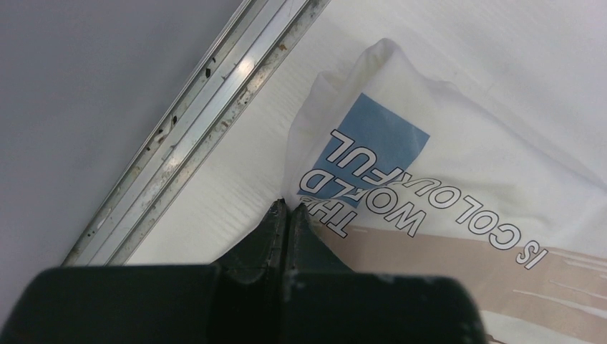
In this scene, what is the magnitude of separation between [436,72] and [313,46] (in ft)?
0.214

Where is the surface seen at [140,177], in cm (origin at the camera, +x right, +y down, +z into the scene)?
(-9.7, 0.1, 18.5)

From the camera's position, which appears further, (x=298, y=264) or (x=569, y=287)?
(x=569, y=287)

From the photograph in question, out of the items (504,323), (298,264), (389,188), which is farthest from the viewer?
(504,323)

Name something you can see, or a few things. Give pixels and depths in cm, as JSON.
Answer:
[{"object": "metal rail", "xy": [207, 121], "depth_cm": 17.3}]

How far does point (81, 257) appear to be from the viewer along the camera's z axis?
19.9 cm

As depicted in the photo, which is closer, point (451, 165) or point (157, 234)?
point (451, 165)

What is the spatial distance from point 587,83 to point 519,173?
55mm

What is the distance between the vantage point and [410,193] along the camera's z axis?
14.8cm

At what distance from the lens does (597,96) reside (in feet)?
0.495

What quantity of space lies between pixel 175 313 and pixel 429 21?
0.565 ft

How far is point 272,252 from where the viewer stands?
87 mm

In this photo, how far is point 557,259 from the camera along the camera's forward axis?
0.528 feet

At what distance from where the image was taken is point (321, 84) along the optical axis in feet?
0.519

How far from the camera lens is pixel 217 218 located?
18.3 centimetres

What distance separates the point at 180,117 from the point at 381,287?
0.169 m

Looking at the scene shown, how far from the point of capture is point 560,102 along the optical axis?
0.503 feet

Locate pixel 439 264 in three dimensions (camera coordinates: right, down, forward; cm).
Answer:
(7.2, 4.6, 16.1)
